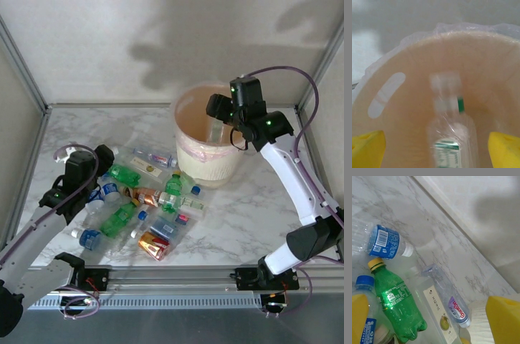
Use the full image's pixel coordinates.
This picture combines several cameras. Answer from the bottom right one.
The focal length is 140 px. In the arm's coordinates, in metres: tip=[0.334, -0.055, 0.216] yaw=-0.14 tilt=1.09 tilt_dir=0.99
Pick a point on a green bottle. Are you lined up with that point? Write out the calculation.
Green bottle: pixel (396, 305)
Spot straight below the gripper: (354, 311)
Error right in the image ≈ 0.051 m
Error up in the image ≈ 0.010 m
Image right, in the arm's axes = (cos(yaw), sin(yaw)) = (cos(-0.14), sin(-0.14)) = (0.990, -0.140)
Image up, in the arm's axes = (-sin(yaw), cos(yaw)) = (0.140, 0.990)
Move = error right · image right + error up · image up = 0.051 · (0.990, -0.140) + 0.010 · (0.140, 0.990) = (0.052, 0.003) m
New position = tip + move = (0.334, -0.055) + (0.052, 0.003) = (0.386, -0.052) m
Distance to move = √(0.052² + 0.003²) = 0.052 m
Lined up (within 0.02 m)? 0.052 ≥ 0.02, so no
